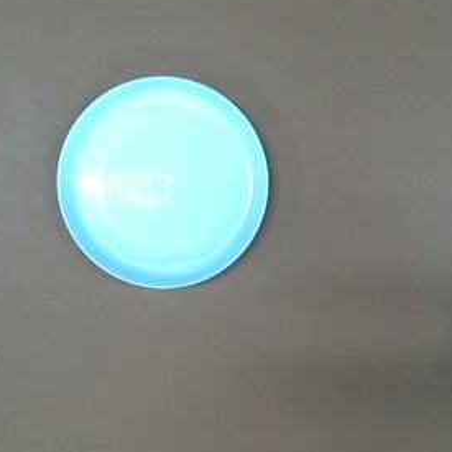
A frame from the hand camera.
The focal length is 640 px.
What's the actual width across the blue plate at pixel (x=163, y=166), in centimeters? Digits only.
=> 18.6
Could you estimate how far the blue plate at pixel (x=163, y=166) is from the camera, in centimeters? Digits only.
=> 57.2
